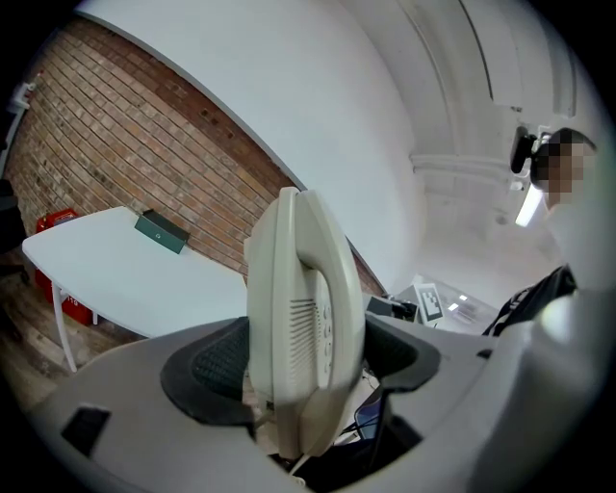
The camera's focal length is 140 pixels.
Query: I'd like the distance from the camera to the point at (220, 230). (in millimetres) No need to be exact. Answer in JSON.
Result: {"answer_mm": 772}
Query: Tell me the distance from the viewpoint to the point at (299, 287). (in millimetres) No need to be exact. Answer in JSON.
Result: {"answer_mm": 78}
Query: hey which is further back, the point at (388, 172) or the point at (347, 306)
Answer in JSON.
Result: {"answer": "point at (388, 172)"}
Query: whether the point at (290, 182) is farther from the viewer than the point at (426, 223)
Answer in JSON.
Result: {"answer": false}
Query: From where this photo was taken, how far away is the point at (313, 240), in millimetres? No need to be exact. Answer in JSON.
Result: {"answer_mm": 74}
Query: Give the 3D distance separating the point at (299, 287) and the point at (290, 182). (in millimetres) No need to be exact. Answer in JSON.
Result: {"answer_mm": 956}
